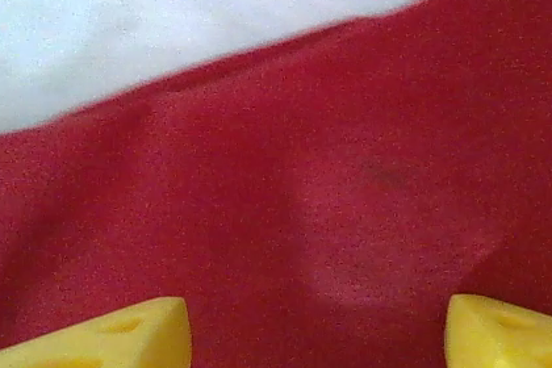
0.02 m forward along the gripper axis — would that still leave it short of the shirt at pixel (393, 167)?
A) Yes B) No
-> A) Yes
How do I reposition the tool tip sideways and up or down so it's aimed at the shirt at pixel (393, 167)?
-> Right by 0.018 m / up by 0.012 m
